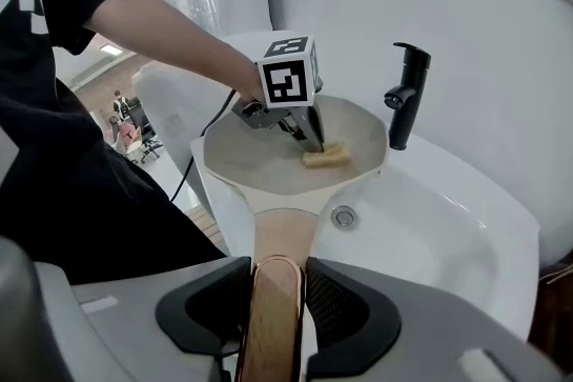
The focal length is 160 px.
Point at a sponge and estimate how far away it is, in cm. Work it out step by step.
Position in the image: (334, 156)
Opposite edges: (303, 156), (349, 154)
Apparent span = √((349 - 303)² + (156 - 154)²) = 46 px
Physical span ≈ 8.7 cm
Depth = focal length × physical span / apparent span = 160 × 8.7 / 46 = 30.3 cm
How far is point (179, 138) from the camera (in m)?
0.400
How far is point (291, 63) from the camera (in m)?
0.157
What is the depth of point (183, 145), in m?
0.416
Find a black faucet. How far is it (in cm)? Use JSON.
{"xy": [404, 98], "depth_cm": 15.4}
